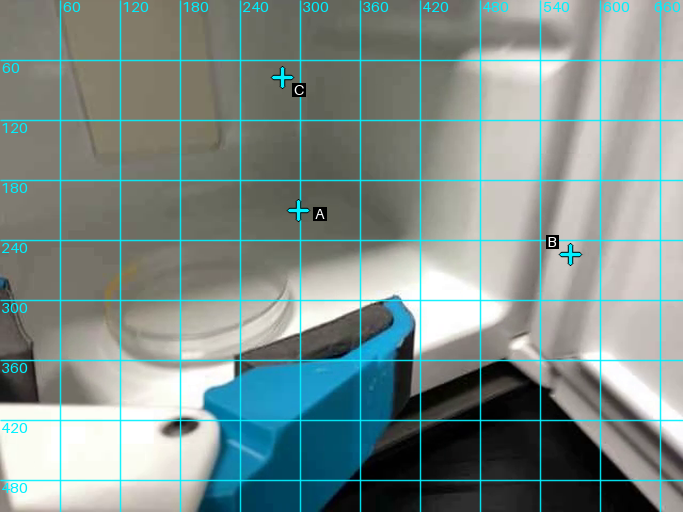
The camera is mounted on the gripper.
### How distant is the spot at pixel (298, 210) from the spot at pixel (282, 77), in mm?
127mm

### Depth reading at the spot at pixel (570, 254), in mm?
229mm

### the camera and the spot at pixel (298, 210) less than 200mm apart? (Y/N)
N

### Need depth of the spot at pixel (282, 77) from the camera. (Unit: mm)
439mm

